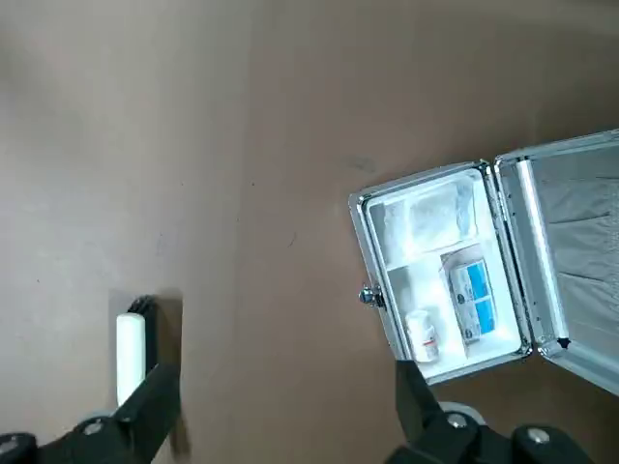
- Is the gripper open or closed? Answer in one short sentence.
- The gripper is open, with its fingers spread wide apart.
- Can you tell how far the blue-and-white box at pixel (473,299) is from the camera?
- 47.7 centimetres
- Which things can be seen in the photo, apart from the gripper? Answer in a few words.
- Open silver case, white bottle, blue-and-white box, clear plastic packaging, brown surface
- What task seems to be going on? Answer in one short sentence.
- The gripper seems to be working with an open case of small supplies, perhaps packing or unpacking it.
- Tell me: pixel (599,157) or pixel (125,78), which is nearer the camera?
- pixel (599,157)
